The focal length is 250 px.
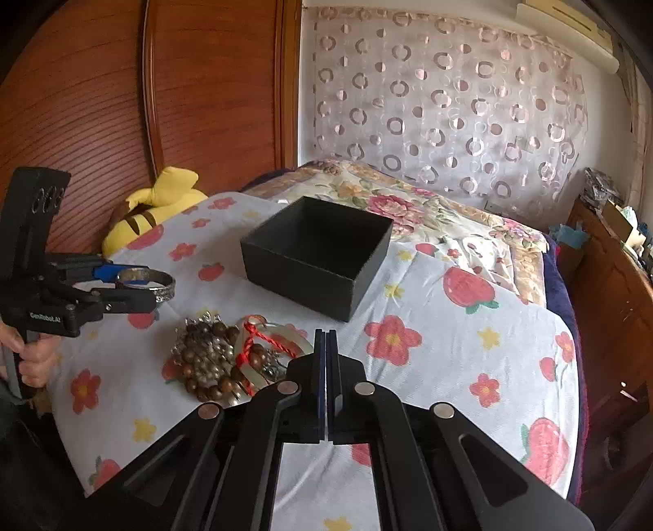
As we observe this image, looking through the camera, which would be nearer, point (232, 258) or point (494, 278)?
point (232, 258)

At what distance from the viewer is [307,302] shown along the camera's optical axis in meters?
0.249

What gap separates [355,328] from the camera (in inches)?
9.38

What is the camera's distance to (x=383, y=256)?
0.953 feet

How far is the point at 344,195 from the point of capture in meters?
1.087

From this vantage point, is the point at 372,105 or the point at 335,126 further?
the point at 335,126

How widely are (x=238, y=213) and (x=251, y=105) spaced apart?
88.9 centimetres

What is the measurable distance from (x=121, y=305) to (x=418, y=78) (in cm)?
208.6

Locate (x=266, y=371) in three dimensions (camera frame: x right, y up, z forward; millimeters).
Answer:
(-45, -72, 176)

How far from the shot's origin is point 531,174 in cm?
129.2

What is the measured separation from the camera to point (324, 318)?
24.7 cm

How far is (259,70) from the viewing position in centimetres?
85.8

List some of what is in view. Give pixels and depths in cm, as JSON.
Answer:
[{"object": "wardrobe", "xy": [163, 102], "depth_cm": 58.0}, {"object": "black box", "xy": [316, 257], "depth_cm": 31.6}]

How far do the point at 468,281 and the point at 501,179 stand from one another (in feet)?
5.928

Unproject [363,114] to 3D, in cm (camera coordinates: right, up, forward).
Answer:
(31.2, 130.7, 173.6)

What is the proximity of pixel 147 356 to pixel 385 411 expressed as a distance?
23.5 centimetres

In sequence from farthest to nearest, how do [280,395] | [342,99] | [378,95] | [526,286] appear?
[342,99]
[378,95]
[526,286]
[280,395]

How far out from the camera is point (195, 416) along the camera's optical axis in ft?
0.204
